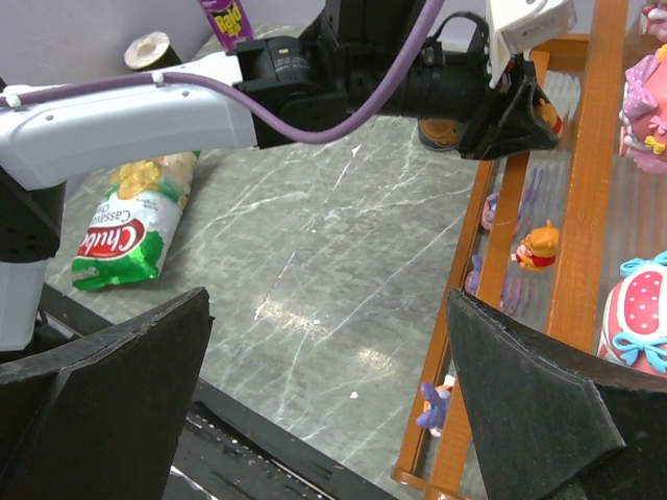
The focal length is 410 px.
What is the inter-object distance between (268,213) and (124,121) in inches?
14.51

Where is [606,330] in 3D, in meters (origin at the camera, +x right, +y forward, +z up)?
(0.105, 0.160, -0.033)

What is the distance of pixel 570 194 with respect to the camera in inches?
8.93

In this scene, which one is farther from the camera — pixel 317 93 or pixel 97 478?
pixel 317 93

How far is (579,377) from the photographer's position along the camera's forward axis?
69 millimetres

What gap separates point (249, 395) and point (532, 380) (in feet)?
1.607

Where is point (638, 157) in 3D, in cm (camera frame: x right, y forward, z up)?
(16.2, 22.1, 4.9)

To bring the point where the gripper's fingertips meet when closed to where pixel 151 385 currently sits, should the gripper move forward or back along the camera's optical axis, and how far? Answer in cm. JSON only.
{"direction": "back", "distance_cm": 4.5}

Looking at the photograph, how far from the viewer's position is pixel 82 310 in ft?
2.129

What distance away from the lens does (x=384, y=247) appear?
57.5 cm

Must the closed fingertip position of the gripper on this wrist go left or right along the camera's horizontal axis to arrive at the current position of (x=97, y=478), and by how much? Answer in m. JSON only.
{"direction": "left", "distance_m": 0.045}

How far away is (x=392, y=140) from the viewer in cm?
66.7

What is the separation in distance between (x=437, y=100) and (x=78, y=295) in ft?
2.094

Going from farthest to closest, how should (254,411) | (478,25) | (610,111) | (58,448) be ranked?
(254,411), (478,25), (610,111), (58,448)

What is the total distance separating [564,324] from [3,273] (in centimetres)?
45.7

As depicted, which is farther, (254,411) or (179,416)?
(254,411)

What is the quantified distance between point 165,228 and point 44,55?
0.409m

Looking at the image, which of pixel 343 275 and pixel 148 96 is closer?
pixel 148 96

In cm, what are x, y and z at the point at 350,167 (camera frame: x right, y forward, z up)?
(1.4, 66.0, 13.0)

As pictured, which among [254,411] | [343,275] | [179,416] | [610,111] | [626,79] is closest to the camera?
[179,416]

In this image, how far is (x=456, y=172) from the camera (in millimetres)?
609

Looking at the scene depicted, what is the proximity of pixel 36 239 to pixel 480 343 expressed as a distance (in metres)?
0.366

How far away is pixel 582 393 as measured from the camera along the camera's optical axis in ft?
0.209

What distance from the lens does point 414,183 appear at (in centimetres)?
61.6

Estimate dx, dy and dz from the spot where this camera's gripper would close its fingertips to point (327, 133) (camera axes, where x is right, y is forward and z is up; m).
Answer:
(-0.005, 0.146, 0.101)

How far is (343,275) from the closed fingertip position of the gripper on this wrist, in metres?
0.419

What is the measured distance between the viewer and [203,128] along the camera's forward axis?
307mm
